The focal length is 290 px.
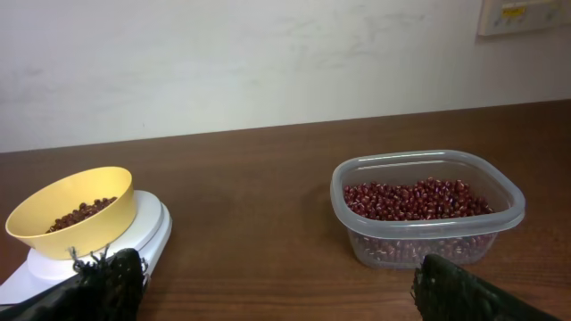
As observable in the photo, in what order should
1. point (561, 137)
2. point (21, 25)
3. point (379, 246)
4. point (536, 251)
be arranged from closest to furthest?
1. point (379, 246)
2. point (536, 251)
3. point (561, 137)
4. point (21, 25)

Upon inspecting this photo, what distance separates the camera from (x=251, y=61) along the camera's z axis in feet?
1.858

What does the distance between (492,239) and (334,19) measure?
1.422 ft

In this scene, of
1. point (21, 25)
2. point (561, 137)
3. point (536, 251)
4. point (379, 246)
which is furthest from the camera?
point (21, 25)

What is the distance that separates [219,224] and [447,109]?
51.4 cm

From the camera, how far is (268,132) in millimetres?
606

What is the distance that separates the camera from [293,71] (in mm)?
572

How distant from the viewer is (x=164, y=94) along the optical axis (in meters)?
0.605

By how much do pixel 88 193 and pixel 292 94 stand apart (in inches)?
15.51

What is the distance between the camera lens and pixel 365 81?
57.6 cm

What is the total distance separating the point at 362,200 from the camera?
0.310 metres

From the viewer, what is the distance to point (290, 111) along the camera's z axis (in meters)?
0.612

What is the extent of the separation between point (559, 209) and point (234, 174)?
1.392 ft

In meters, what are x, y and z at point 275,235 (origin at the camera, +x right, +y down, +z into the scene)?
(-0.009, 0.090, 0.344)

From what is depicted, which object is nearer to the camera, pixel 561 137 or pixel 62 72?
pixel 561 137

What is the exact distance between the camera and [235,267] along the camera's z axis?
1.016 ft

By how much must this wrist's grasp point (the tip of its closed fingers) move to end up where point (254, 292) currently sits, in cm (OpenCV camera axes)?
(-2.7, 9.4, 18.6)

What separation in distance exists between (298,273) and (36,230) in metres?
0.288

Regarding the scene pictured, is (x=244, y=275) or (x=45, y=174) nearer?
(x=244, y=275)

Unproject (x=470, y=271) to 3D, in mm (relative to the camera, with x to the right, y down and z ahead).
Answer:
(178, 106, 271)

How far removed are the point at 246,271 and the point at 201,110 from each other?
409 millimetres

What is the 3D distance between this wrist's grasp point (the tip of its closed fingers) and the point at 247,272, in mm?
227

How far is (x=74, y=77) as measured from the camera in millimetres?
595

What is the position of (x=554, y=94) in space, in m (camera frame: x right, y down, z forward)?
(0.542, -0.130, 0.573)

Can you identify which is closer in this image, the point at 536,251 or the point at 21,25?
the point at 536,251

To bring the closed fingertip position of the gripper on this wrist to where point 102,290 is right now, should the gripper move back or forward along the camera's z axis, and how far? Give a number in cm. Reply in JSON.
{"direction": "back", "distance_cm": 2.0}

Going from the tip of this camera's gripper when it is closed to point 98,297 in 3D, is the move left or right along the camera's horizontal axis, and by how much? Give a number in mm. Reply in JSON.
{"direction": "left", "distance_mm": 47}
